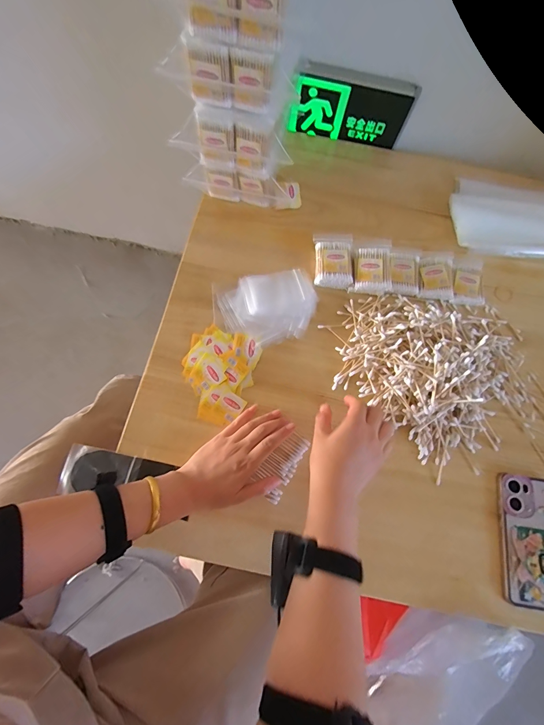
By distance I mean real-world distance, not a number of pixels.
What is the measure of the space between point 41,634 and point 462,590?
1.731 ft

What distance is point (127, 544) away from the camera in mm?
361

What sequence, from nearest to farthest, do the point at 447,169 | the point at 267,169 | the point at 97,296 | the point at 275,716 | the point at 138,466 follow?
1. the point at 275,716
2. the point at 138,466
3. the point at 267,169
4. the point at 447,169
5. the point at 97,296

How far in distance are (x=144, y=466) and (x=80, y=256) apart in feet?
3.165

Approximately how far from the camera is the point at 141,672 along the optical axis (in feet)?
1.255

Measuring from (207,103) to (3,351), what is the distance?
1029mm

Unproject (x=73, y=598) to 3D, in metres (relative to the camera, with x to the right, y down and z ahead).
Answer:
(-0.475, 0.565, 0.782)

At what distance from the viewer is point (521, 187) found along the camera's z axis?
2.025ft

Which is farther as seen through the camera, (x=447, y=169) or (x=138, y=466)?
(x=447, y=169)

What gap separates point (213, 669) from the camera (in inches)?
14.69

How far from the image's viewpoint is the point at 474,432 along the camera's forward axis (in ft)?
1.586

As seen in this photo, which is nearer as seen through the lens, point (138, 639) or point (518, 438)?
point (138, 639)

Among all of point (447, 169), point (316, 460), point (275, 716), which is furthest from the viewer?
point (447, 169)

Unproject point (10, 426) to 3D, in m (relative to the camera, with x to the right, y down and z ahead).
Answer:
(-0.790, 0.193, 0.989)

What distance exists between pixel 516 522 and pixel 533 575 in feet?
0.202

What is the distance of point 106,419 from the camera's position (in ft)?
1.870

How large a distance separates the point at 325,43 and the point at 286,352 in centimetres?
50.4

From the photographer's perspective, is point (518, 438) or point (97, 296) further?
point (97, 296)

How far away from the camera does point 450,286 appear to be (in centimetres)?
54.4

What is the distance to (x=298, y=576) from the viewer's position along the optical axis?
312 millimetres

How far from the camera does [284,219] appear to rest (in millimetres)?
585

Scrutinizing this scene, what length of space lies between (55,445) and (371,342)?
493mm

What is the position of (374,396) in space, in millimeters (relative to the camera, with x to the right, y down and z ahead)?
(154, 51, 491)
